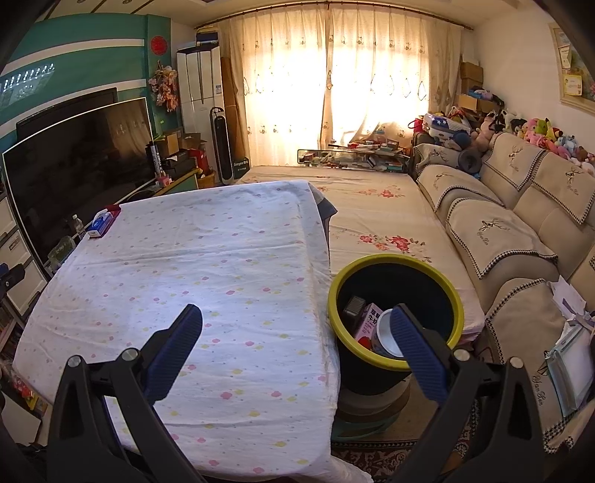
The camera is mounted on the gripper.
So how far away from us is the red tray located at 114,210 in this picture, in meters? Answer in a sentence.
The depth of the red tray located at 114,210 is 0.51 meters.
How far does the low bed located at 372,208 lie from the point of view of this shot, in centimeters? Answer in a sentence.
The camera sees the low bed located at 372,208 at a depth of 157 centimeters.
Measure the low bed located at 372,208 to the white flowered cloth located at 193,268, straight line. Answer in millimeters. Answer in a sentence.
The distance separating the low bed located at 372,208 and the white flowered cloth located at 193,268 is roughly 1457 millimeters.
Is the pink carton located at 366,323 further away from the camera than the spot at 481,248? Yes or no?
No.
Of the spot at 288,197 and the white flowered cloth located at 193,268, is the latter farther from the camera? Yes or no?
No.
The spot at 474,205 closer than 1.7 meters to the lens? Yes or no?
Yes.
